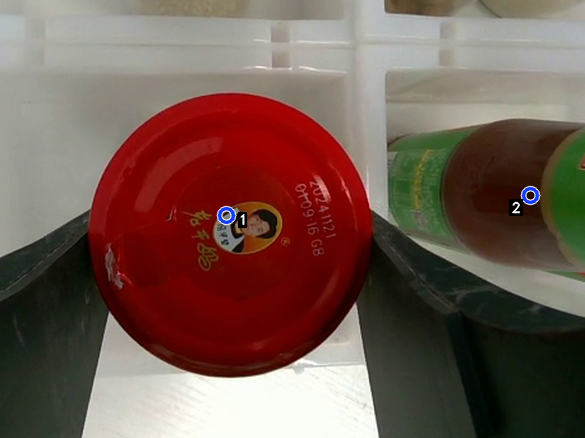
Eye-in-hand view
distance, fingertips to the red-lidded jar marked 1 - 34 millimetres
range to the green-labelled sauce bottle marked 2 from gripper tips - 85 millimetres
